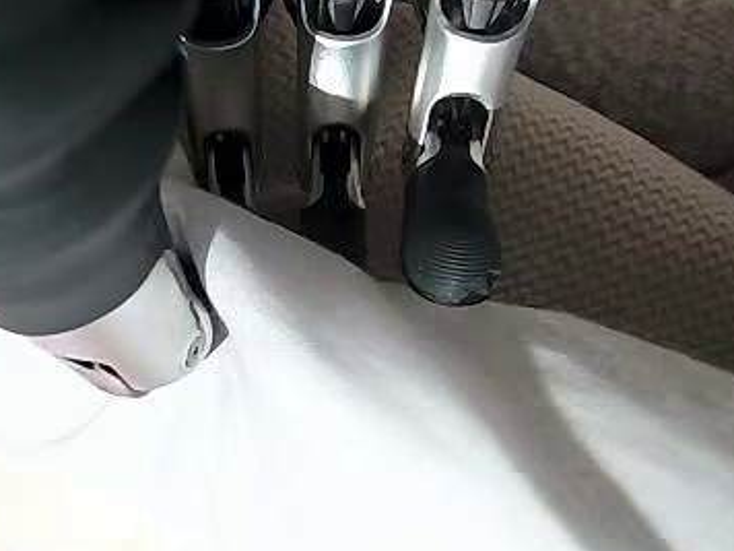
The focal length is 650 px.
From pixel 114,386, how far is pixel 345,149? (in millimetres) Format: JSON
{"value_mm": 70}
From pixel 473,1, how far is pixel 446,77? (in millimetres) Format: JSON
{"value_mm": 13}
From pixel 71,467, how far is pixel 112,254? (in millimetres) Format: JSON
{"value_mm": 79}
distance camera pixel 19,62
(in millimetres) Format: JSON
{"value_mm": 47}
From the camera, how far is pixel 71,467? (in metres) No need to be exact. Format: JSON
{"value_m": 0.13}
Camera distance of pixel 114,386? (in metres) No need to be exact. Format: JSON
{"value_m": 0.08}
